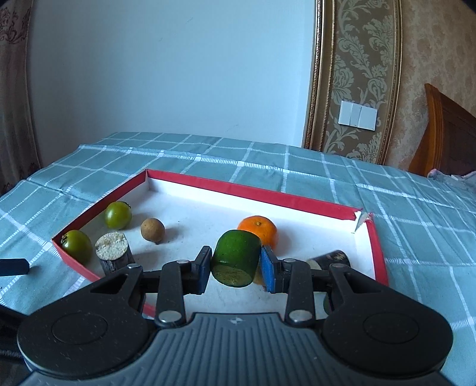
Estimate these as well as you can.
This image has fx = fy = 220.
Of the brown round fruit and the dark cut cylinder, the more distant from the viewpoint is the brown round fruit.
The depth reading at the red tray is 0.18 m.
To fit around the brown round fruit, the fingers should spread 0.03 m.
